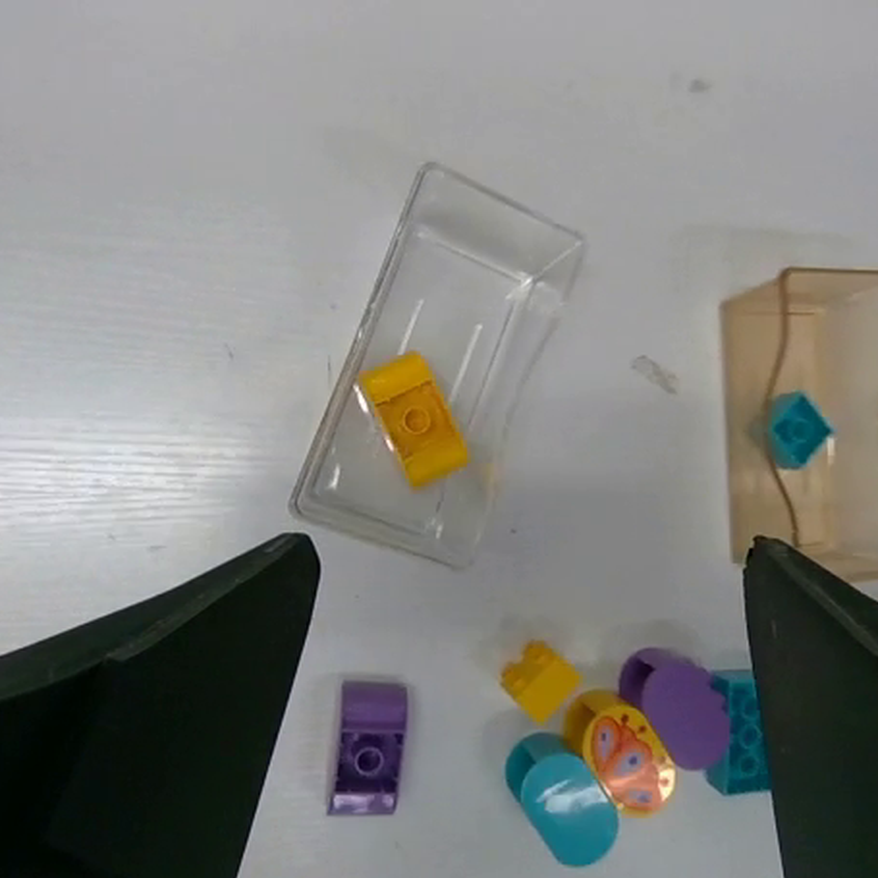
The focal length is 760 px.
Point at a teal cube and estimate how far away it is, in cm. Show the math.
Location: (795, 427)
Endpoints: (786, 395), (807, 465)
Apparent size = √((807 - 786)² + (465 - 395)²) = 73 px
Physical size ≈ 4.1 cm
Depth = focal length · physical size / apparent size = 760 · 4.1 / 73 = 42.7 cm
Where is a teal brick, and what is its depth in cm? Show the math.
Location: (738, 705)
Endpoints: (737, 670), (737, 794)
Apparent size = 794 - 670 = 124 px
Physical size ≈ 6.8 cm
Depth = focal length · physical size / apparent size = 760 · 6.8 / 124 = 41.7 cm
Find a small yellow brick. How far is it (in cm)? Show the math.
Location: (541, 680)
Endpoints: (516, 703), (563, 657)
Apparent size = √((563 - 516)² + (703 - 657)²) = 66 px
Physical size ≈ 3.2 cm
Depth = focal length · physical size / apparent size = 760 · 3.2 / 66 = 36.8 cm
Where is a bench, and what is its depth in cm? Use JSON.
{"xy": [161, 174], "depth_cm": 34.6}
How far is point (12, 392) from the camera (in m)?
0.328
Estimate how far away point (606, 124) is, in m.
0.414
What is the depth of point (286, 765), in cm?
36.4
